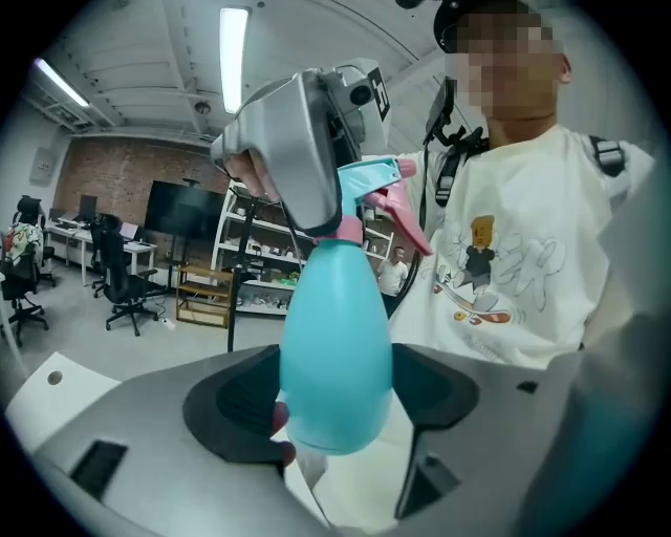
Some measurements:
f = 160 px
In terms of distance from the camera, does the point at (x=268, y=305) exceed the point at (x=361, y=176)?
yes
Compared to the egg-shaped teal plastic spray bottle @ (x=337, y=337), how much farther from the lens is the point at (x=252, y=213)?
1.029 meters
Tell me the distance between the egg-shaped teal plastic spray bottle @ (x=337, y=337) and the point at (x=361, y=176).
0.100 meters
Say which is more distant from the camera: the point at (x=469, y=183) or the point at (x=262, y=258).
the point at (x=262, y=258)
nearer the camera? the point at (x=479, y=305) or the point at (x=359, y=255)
the point at (x=359, y=255)
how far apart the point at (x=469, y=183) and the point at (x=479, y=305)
0.197 meters
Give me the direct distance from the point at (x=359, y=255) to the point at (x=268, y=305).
2.737 meters
